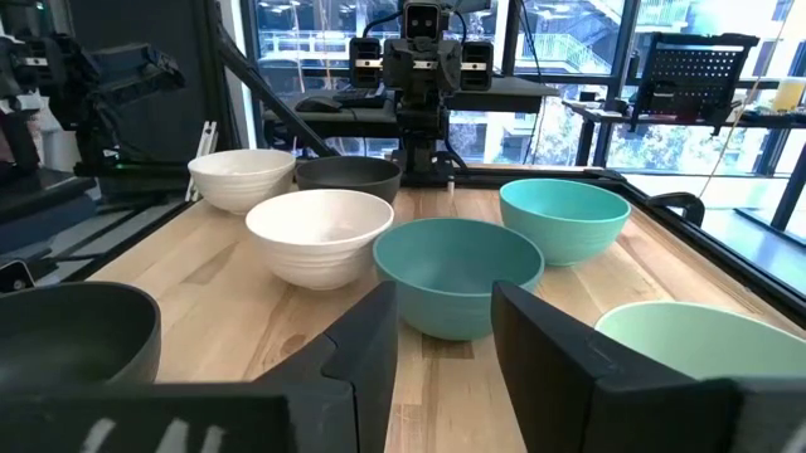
The sideways correction needed to align the end effector with the white bowl at (x=317, y=227) is twelve centimetres to the left.
Ignoring sideways offset, the white bowl at (x=317, y=227) is ahead of the fingertips along the gripper's pointing direction by thirty-seven centimetres.
